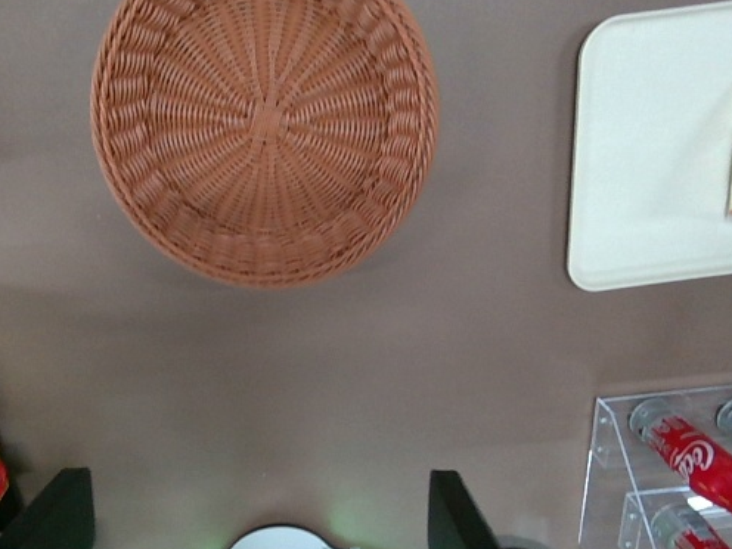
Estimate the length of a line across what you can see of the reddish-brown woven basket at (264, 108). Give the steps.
True size ≈ 28.8 cm
Opposite edges: (90, 111), (437, 111)
Size in the image = 437 - 90 = 347 px
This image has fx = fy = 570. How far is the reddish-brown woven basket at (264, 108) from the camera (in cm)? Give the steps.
Depth = focal length · true size / size in the image = 570 · 28.8 / 347 = 47.3 cm
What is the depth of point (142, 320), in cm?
60.8
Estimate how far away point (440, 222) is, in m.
0.578
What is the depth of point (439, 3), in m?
0.502
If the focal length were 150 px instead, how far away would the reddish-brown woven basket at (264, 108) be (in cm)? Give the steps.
Depth = focal length · true size / size in the image = 150 · 28.8 / 347 = 12.4 cm
